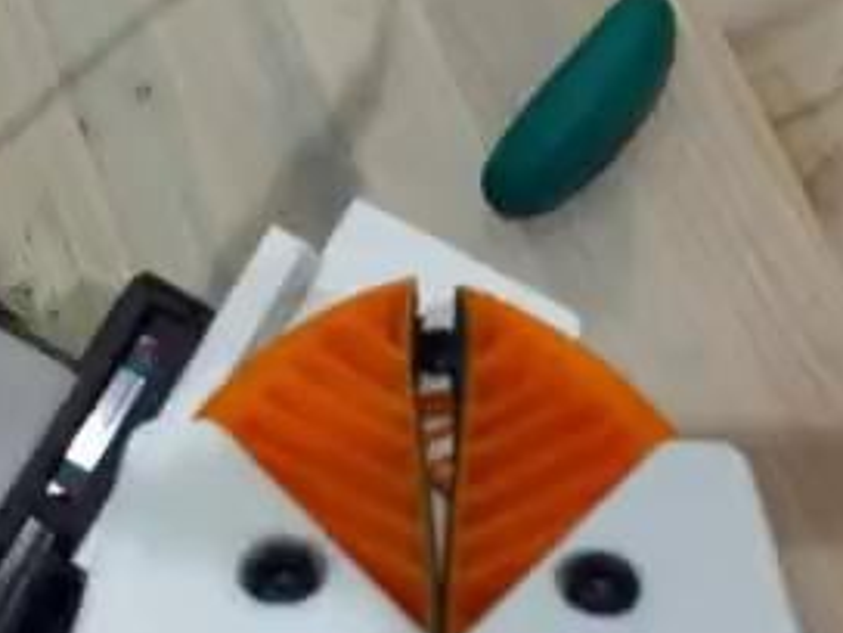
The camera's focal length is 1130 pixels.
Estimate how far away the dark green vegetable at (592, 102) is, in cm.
37.7
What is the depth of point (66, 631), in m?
0.224
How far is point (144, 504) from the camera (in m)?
0.124
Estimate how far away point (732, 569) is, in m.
0.115
